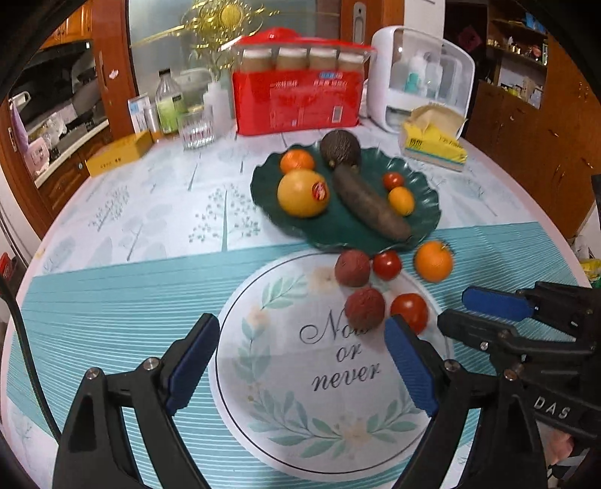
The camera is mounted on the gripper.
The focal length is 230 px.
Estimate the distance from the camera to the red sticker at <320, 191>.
22.7 centimeters
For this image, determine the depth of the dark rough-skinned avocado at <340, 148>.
29.3 centimeters
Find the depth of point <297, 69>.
33.9 centimeters
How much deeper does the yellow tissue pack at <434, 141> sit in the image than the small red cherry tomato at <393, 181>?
6.7 centimeters
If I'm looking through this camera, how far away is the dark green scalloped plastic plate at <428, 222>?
23.3 centimeters
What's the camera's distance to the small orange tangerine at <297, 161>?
28.3 centimeters
